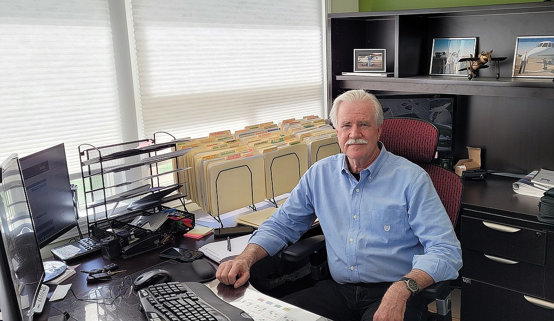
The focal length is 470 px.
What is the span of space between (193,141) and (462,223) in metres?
1.41

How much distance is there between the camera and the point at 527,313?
2.22m

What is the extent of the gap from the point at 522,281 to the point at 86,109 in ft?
7.19

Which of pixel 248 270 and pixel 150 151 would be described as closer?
pixel 248 270

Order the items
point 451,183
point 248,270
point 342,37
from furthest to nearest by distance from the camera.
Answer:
1. point 342,37
2. point 451,183
3. point 248,270

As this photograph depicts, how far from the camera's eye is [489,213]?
2.27 metres

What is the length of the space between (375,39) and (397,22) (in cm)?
52

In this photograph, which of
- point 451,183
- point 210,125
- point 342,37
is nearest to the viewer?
point 451,183

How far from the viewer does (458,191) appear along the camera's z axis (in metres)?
1.99

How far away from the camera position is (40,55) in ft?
6.68

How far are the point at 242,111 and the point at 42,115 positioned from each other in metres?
1.15

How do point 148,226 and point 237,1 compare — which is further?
point 237,1

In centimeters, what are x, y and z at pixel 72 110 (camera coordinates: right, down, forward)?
(-93, -23, 216)

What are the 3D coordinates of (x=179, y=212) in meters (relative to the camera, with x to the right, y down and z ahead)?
(-0.45, 0.24, 2.16)

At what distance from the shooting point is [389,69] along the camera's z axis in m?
3.33

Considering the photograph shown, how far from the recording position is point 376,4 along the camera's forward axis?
343 centimetres

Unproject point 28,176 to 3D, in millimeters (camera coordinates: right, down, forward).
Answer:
(-860, 54, 1637)

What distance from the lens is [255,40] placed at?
2.90 meters

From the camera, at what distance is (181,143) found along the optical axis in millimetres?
2301

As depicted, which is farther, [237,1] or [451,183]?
[237,1]

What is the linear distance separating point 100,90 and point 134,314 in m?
1.21

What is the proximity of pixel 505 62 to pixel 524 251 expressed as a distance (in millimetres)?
1189

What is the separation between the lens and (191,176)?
2.28 meters
